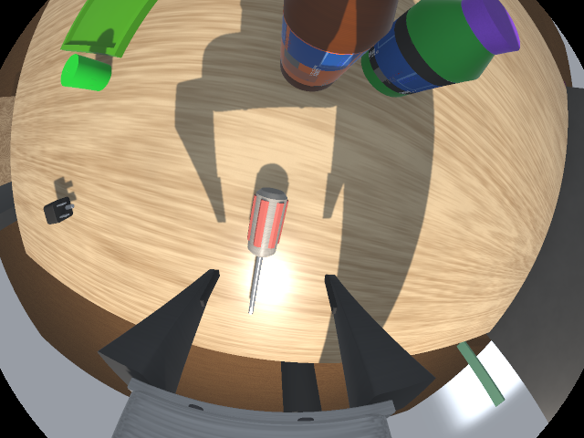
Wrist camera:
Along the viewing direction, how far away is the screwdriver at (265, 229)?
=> approximately 5.4 in
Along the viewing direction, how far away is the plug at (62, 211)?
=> approximately 4.7 in
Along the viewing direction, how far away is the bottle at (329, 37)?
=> approximately 2.0 in
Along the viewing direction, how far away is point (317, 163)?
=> approximately 5.8 in
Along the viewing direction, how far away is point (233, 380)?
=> approximately 51.1 in
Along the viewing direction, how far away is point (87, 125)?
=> approximately 4.3 in
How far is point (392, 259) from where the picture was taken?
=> approximately 7.2 in
